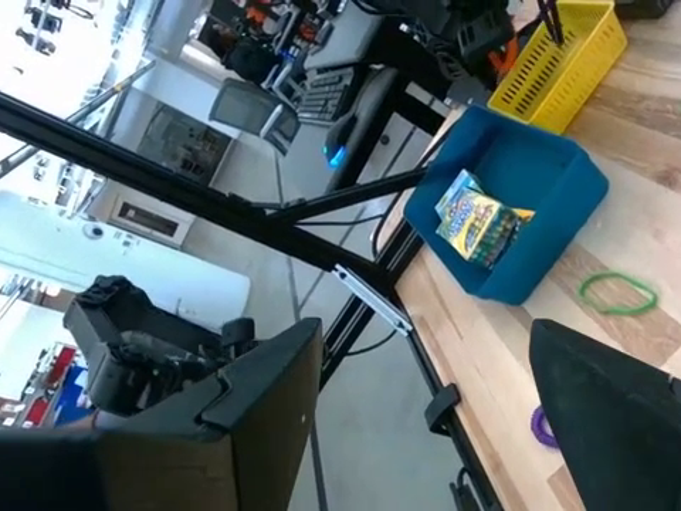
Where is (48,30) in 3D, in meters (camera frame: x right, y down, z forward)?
(-2.435, -1.890, 4.091)

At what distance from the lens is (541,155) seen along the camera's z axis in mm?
554

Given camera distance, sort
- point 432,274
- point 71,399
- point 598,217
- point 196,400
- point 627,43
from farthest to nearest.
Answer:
point 71,399 > point 432,274 > point 627,43 > point 598,217 > point 196,400

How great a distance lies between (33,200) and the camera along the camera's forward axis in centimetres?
379.3

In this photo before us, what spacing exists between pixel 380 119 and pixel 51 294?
4433 millimetres

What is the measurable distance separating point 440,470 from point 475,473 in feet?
4.490

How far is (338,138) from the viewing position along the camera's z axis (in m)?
1.061

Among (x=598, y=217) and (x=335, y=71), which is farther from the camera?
(x=335, y=71)

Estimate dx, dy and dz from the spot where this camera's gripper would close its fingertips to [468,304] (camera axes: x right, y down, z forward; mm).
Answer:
(143, 43, 463)

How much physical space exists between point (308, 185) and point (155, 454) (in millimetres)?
1155

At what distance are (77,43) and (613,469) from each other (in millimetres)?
5090

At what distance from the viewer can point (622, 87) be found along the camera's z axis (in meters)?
0.481

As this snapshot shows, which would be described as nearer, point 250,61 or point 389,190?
point 389,190

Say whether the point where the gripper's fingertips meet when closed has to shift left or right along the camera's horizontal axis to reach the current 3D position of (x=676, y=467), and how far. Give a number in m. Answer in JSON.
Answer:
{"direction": "right", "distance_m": 0.023}

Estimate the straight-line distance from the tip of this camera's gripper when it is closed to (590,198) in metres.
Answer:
0.415

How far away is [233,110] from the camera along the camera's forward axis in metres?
3.398

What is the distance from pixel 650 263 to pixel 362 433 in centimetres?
204.6

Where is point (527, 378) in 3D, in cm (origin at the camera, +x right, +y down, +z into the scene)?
(18.9, 12.4, 44.8)

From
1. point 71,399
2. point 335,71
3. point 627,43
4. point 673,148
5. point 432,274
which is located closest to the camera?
point 673,148

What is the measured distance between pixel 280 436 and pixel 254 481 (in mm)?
11

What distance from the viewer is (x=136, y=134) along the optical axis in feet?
15.202

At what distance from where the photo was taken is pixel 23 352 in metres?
4.210

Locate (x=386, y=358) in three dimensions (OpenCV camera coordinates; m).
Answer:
(0.237, 0.518, 2.305)

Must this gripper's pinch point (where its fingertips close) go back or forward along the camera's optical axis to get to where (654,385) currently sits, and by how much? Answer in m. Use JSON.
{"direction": "back", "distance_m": 0.042}

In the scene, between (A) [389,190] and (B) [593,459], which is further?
(A) [389,190]

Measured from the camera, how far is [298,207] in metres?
0.663

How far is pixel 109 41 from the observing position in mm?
4282
